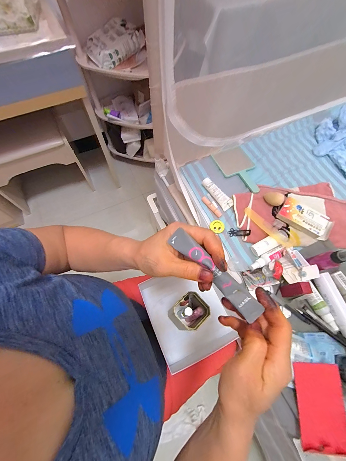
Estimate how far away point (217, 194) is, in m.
0.61
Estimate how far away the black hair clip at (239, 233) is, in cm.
57.4
